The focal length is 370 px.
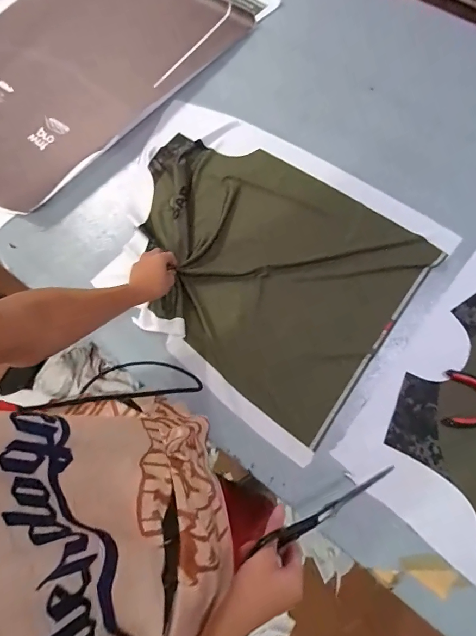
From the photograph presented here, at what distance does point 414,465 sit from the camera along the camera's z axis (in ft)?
2.188

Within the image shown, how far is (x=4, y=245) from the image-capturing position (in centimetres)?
85.9

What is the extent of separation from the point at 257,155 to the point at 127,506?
753mm

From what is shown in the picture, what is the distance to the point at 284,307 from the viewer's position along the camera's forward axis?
738 millimetres

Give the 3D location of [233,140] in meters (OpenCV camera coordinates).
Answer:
(-0.009, -0.429, 0.853)

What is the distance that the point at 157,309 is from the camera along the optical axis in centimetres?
76.0

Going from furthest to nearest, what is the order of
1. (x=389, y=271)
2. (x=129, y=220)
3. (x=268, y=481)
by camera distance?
(x=129, y=220) → (x=389, y=271) → (x=268, y=481)

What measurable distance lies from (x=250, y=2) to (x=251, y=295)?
907 mm

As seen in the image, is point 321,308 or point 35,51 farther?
point 35,51

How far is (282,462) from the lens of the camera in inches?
26.82

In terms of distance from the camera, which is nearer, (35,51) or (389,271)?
(389,271)

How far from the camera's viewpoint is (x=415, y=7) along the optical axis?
0.897 metres

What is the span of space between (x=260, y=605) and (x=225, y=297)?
0.461 meters

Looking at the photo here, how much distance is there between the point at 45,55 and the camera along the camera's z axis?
1.028 meters

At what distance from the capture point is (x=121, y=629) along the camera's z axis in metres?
0.307

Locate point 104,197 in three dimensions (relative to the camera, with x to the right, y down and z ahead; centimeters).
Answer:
(-30.3, -28.0, 85.3)

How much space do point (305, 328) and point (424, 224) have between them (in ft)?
1.199

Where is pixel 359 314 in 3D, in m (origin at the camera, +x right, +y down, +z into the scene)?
(0.244, -0.010, 0.725)

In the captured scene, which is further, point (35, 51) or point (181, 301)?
point (35, 51)

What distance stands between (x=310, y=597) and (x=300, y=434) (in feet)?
2.809

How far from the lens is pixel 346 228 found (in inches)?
30.47

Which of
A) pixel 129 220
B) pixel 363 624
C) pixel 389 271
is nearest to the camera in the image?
pixel 389 271

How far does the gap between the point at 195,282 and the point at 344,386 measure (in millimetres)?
347
